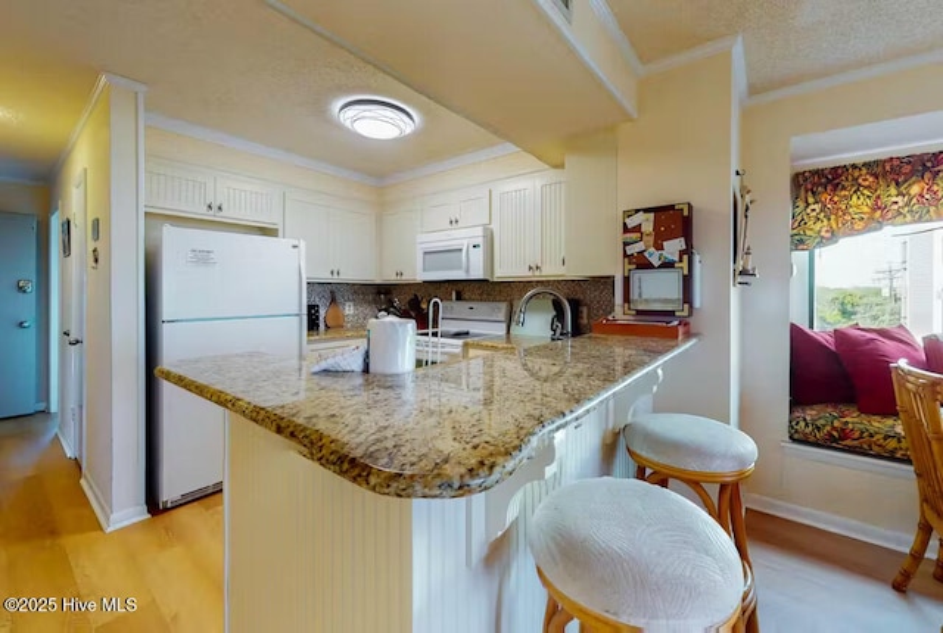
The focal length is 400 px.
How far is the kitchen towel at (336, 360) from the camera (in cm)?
97.0
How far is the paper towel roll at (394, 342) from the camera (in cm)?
95.3
